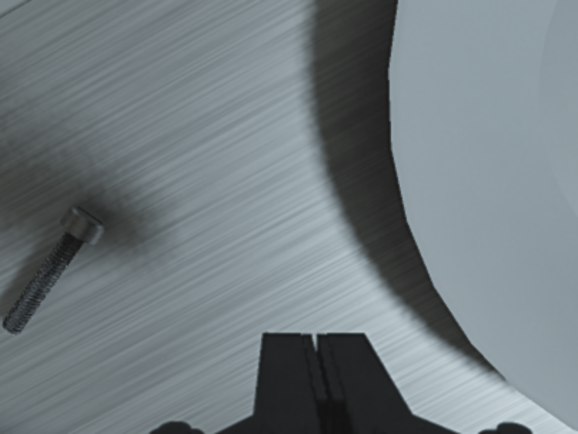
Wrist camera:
Input: What's the z-distance of the bolt at (56, 263) from the camera in cm?
Output: Approximately 18.0 cm.
Input: What's the z-distance of point (448, 331) from the camera in cm?
Output: Approximately 20.3 cm.
Input: What's the z-distance of point (143, 169) from the camera in cm?
Output: Approximately 18.5 cm.
